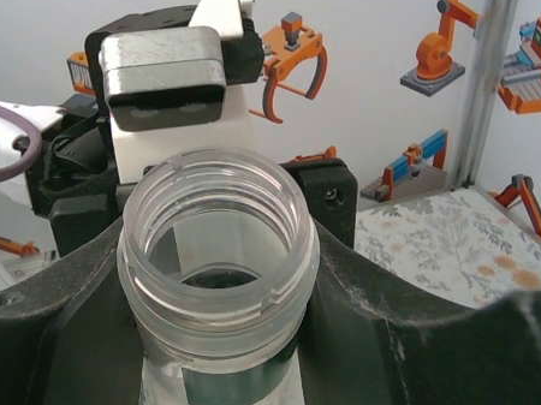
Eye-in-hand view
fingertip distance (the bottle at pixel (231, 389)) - 5 centimeters
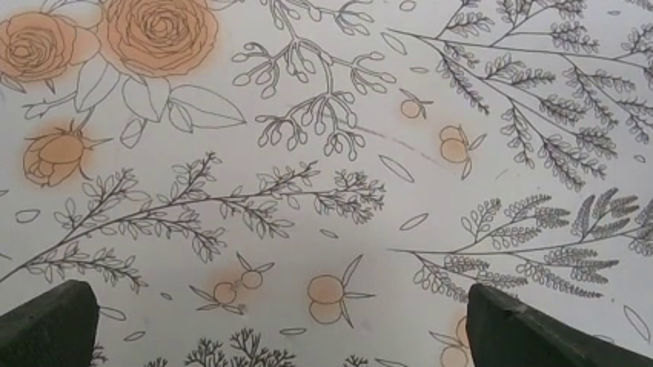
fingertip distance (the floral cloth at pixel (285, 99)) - 8 centimeters
